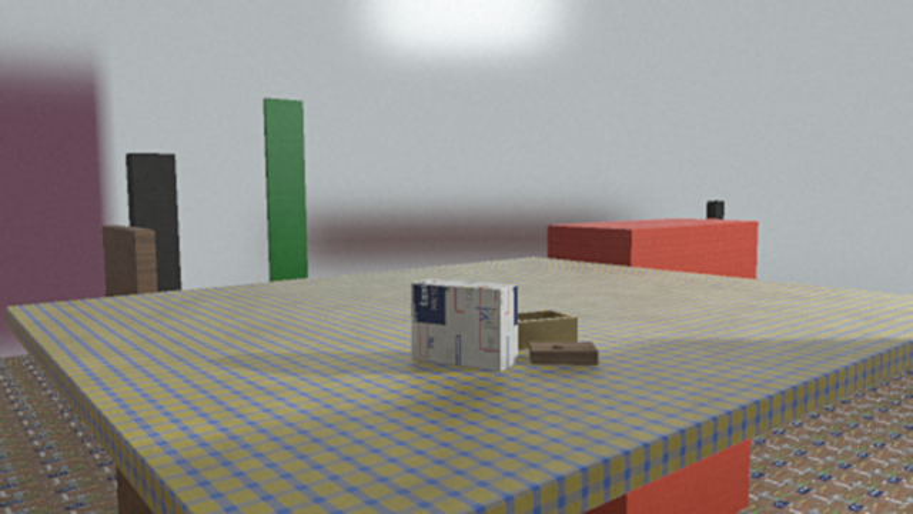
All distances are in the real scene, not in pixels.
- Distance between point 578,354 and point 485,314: 10 cm
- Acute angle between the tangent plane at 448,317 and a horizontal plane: 90°
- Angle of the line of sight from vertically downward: 84°
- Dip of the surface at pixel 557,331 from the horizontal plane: 90°
